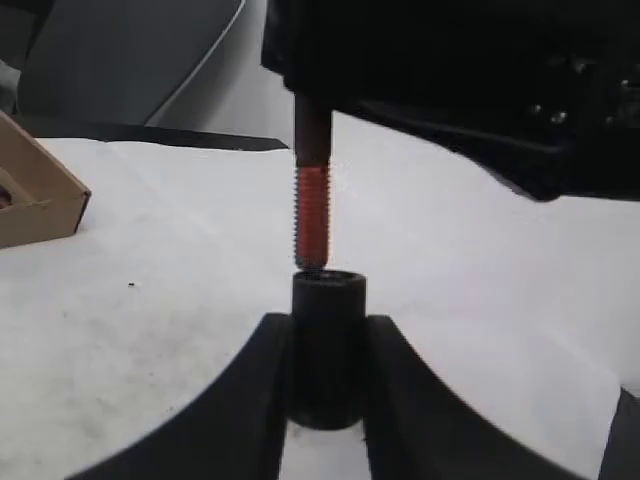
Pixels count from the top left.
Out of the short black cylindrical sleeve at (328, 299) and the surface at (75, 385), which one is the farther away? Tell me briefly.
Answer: The surface at (75, 385), it's more distant.
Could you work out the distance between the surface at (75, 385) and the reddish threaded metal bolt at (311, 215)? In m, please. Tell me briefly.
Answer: It comes to 0.232 meters.
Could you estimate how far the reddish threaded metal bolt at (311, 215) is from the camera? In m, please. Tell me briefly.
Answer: 0.118 meters or so.
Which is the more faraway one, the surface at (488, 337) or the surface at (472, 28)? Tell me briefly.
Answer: I think the surface at (488, 337).
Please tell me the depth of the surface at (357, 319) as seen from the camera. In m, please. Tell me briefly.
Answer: Roughly 0.113 meters.
